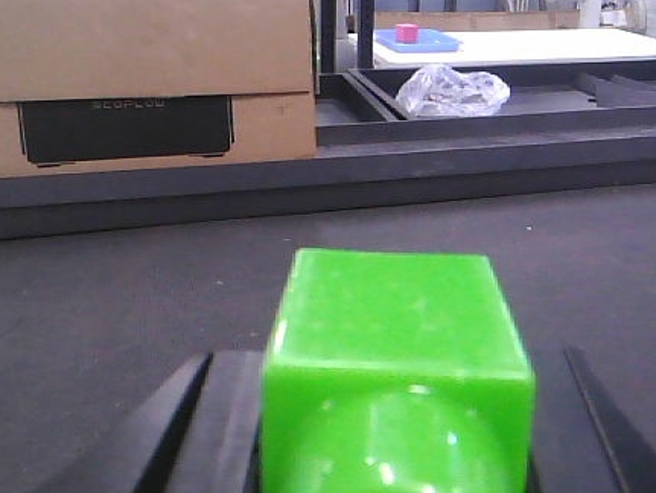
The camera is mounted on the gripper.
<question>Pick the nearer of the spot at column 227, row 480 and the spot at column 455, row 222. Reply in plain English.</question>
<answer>Depth-wise, of the spot at column 227, row 480 and the spot at column 455, row 222, the nearer is the spot at column 227, row 480.</answer>
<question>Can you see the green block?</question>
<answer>yep</answer>
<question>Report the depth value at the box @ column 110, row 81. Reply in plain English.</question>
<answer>In this image, the depth of the box @ column 110, row 81 is roughly 85.8cm.</answer>
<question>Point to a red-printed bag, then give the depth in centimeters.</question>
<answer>I can't find the red-printed bag in this picture.</answer>
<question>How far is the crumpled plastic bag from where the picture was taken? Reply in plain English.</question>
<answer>From the viewpoint of this photo, the crumpled plastic bag is 164.9cm away.</answer>
